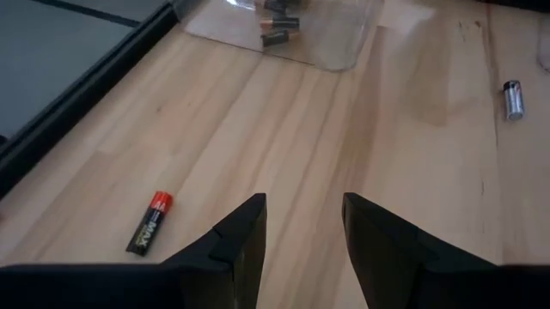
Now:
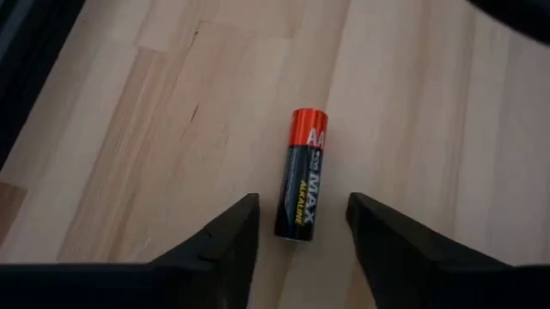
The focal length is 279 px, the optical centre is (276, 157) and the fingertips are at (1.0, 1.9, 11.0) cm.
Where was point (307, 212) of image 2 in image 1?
[142, 240]
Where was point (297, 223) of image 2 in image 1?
[136, 244]
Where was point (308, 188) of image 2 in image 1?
[147, 228]
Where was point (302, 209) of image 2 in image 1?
[140, 237]
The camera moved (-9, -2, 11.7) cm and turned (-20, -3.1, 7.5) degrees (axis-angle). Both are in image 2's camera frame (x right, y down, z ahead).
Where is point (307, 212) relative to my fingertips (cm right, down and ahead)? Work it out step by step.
Match in image 1: (142, 240)
Lens distortion: small
Corrected for the turn = (142, 240) rotated by (20, 3.1, -7.5) degrees = (171, 154)
Disparity in x = 171 − 307 = -136 px
Pixels from centre = 171 − 276 = -105 px
Depth = (focal length × move right − pixels from centre × move ahead) ÷ disparity = (279 × (-9) − (-105) × 11.7) ÷ (-136) = (-2511 − (-1228.5)) ÷ (-136) = -1282.5 ÷ (-136) = 9.4 cm
Right of the camera = (x − centre x) × depth ÷ focal length = (307 − 276) × 9.4 ÷ 279 = 1.0 cm
Down from the camera = (y − centre y) × depth ÷ focal length = (212 − 157) × 9.4 ÷ 279 = 1.9 cm
Offset = (right, down, depth) − fingertips = (1.0, 1.9, 9.4) − (1.0, 1.9, 11.0) = (0.0, 0.0, -1.6) cm
Is that point where the fingertips would close? yes
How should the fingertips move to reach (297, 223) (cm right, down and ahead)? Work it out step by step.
Match in image 1: (136, 244)
Lens distortion: small
Corrected for the turn = (136, 244) rotated by (20, 3.1, -7.5) degrees = (167, 158)
Disparity in x = 167 − 297 = -130 px
Pixels from centre = 167 − 276 = -109 px
Depth = (focal length × move right − pixels from centre × move ahead) ÷ disparity = (279 × (-9) − (-109) × 11.7) ÷ (-130) = (-2511 − (-1275.3)) ÷ (-130) = -1235.7 ÷ (-130) = 9.5 cm
Right of the camera = (x − centre x) × depth ÷ focal length = (297 − 276) × 9.5 ÷ 279 = 0.7 cm
Down from the camera = (y − centre y) × depth ÷ focal length = (223 − 157) × 9.5 ÷ 279 = 2.2 cm
Offset = (right, down, depth) − fingertips = (0.7, 2.2, 9.5) − (1.0, 1.9, 11.0) = (-0.3, 0.3, -1.5) cm
Is that point where the fingertips would close? yes
